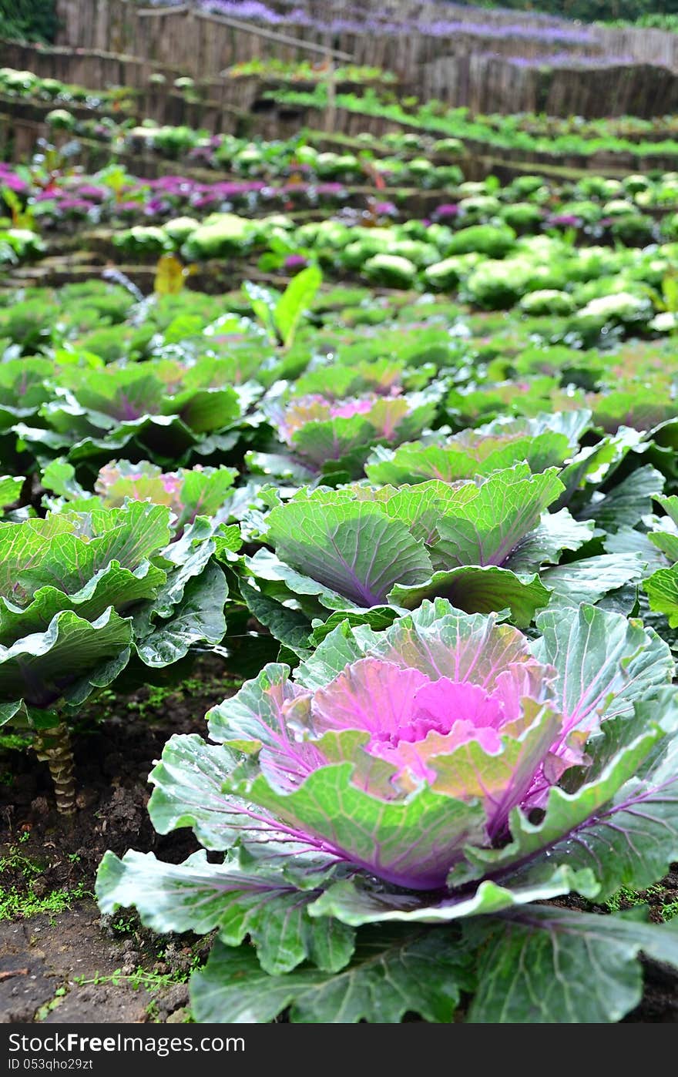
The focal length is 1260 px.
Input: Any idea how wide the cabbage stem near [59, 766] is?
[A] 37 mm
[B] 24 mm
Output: [B] 24 mm
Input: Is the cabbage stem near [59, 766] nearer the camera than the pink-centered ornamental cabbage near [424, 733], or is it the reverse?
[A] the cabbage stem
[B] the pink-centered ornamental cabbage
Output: [B] the pink-centered ornamental cabbage
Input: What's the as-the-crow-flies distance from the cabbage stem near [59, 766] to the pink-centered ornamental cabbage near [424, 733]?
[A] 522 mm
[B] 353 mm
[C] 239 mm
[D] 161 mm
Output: [B] 353 mm
